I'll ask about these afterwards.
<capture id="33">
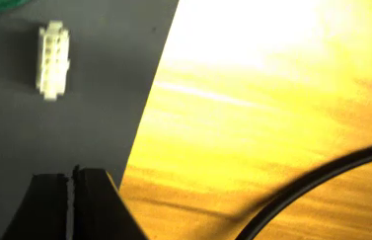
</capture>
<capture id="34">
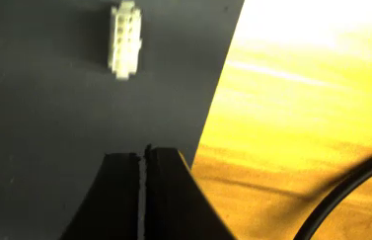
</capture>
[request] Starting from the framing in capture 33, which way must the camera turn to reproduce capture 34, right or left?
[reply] Left
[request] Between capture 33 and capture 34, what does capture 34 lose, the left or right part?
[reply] Right
